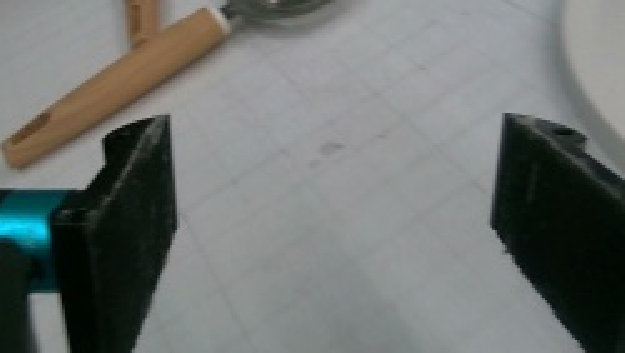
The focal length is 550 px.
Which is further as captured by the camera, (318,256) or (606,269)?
(318,256)

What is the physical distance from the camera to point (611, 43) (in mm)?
208

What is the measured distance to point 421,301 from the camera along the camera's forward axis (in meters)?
0.175

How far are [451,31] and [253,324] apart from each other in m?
0.154

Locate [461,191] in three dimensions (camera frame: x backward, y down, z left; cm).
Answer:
(-19.5, 0.5, -5.2)

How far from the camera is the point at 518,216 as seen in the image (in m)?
0.102

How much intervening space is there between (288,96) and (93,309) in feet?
0.592

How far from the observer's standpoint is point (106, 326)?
0.073 m

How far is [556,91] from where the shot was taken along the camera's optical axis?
21.2 cm

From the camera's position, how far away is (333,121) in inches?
8.96

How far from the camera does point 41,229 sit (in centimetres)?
7.3

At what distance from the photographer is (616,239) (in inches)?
2.99

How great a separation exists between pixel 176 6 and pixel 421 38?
5.76 inches

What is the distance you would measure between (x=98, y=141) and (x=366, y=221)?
135 millimetres

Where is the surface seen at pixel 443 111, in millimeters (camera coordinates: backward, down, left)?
(-219, -26, -52)

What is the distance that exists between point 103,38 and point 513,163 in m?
0.265

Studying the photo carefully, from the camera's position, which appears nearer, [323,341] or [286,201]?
[323,341]

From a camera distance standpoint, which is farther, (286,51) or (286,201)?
(286,51)

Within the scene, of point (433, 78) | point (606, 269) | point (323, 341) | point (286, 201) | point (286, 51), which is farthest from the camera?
point (286, 51)

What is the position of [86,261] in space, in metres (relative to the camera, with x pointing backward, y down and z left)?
(-0.069, 0.011, 0.029)

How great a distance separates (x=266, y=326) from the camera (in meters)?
0.181

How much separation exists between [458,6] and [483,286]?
0.459 feet

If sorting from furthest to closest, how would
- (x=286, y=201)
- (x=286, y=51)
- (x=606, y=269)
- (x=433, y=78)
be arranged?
(x=286, y=51) → (x=433, y=78) → (x=286, y=201) → (x=606, y=269)
